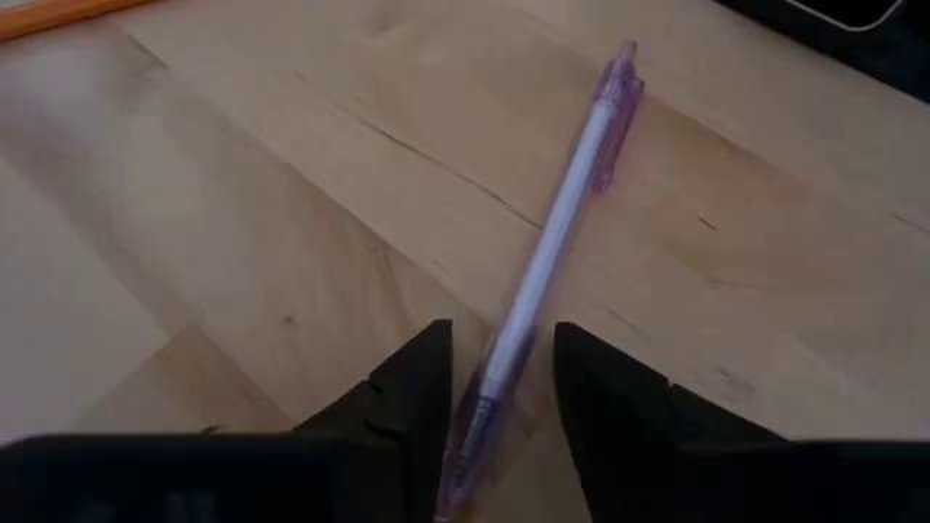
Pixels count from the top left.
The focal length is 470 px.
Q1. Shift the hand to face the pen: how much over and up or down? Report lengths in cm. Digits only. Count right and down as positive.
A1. (-0.8, 1.1)

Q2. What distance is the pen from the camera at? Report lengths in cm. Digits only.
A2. 10.0

